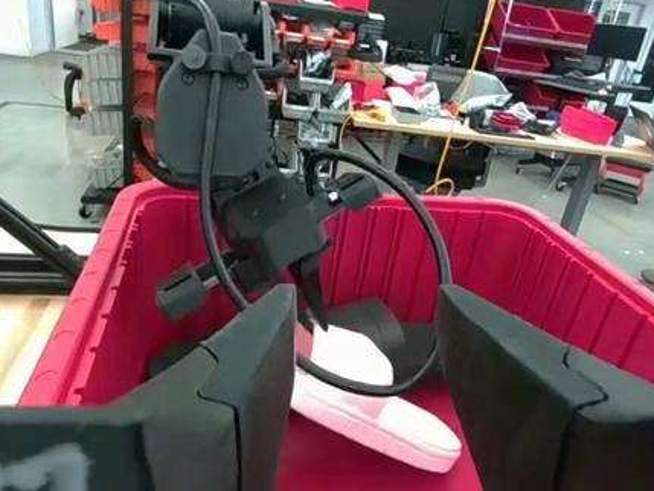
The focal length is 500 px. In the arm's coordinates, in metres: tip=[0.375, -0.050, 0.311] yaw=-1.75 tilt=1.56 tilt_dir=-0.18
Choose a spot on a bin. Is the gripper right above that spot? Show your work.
Bin: at (365, 259)
Going straight down, the gripper lands: below the picture
Error right in the picture ~ 0.059 m
Error up in the picture ~ 0.390 m
Picture right, in the arm's axes = (cos(yaw), sin(yaw)) = (cos(-1.75), sin(-1.75)) = (-0.178, -0.984)
Picture up, in the arm's axes = (-sin(yaw), cos(yaw)) = (0.984, -0.178)
Move = error right * picture right + error up * picture up = 0.059 * (-0.178, -0.984) + 0.390 * (0.984, -0.178) = (0.373, -0.127) m
Goal = tip + move = (0.375, -0.050) + (0.373, -0.127) = (0.748, -0.177) m
Length of the move = sqrt(0.373**2 + (-0.127)**2) = 0.394 m
Lined up (within 0.02 m)? 0.394 >= 0.02, so no
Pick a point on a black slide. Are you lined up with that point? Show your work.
Black slide: at (378, 320)
Going straight down, the gripper lands: below the picture
Error right in the picture ~ 0.078 m
Error up in the picture ~ 0.353 m
Picture right, in the arm's axes = (cos(yaw), sin(yaw)) = (cos(-1.75), sin(-1.75)) = (-0.178, -0.984)
Picture up, in the arm's axes = (-sin(yaw), cos(yaw)) = (0.984, -0.178)
Move = error right * picture right + error up * picture up = 0.078 * (-0.178, -0.984) + 0.353 * (0.984, -0.178) = (0.333, -0.140) m
Goal = tip + move = (0.375, -0.050) + (0.333, -0.140) = (0.708, -0.190) m
Length of the move = sqrt(0.333**2 + (-0.140)**2) = 0.361 m
Lined up (within 0.02 m)? 0.361 >= 0.02, so no
